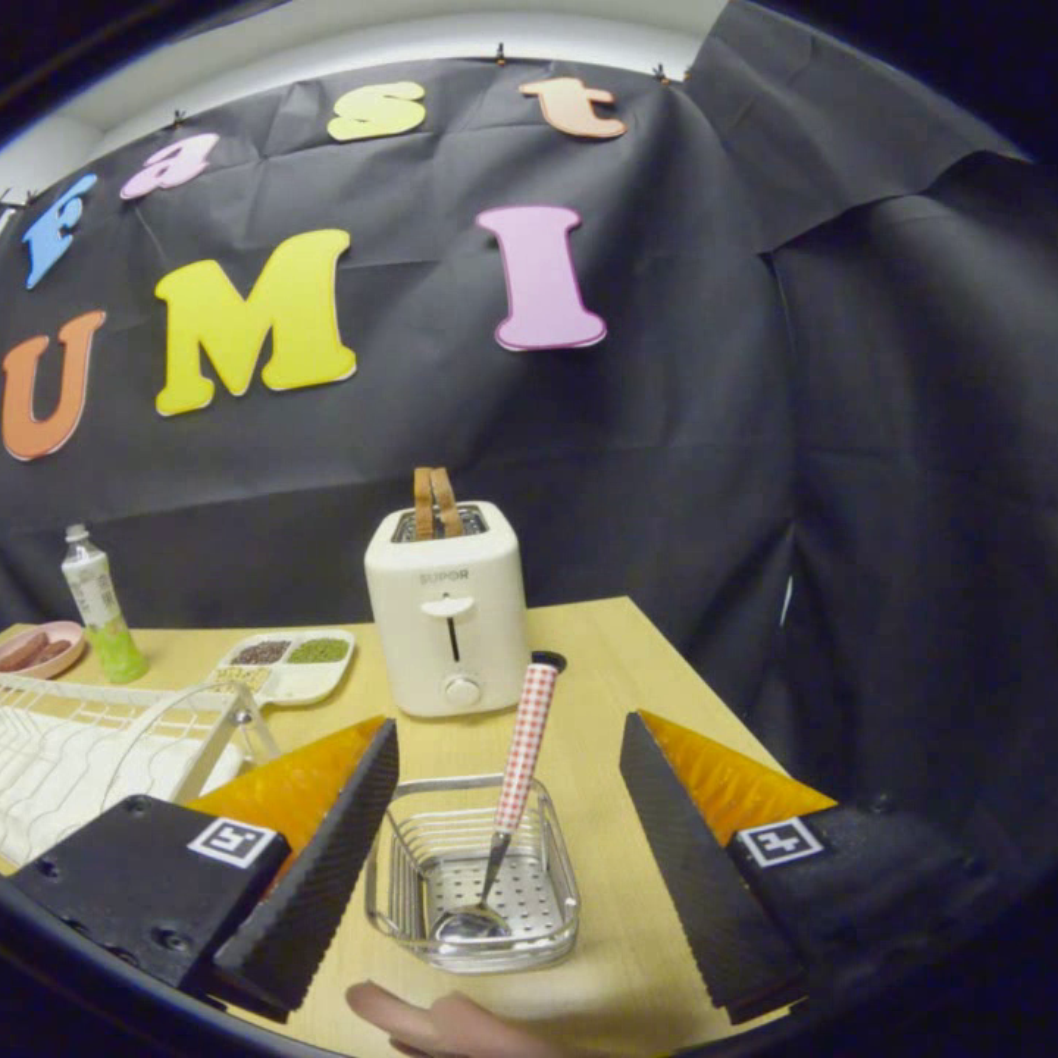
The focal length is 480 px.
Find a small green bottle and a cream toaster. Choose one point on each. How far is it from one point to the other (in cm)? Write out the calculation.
Small green bottle: pixel (134, 666), depth ≈ 41.5 cm
Cream toaster: pixel (448, 578), depth ≈ 33.8 cm
Difference in the image plane ≈ 44.6 cm
Depth difference = 41.5 − 33.8 = 7.7 cm
Total distance = √(difference in the image plane² + depth difference²) = √(44.6² + 7.7²) = 45.3 cm
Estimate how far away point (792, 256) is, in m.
0.560
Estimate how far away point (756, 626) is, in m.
0.807
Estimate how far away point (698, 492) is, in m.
0.728
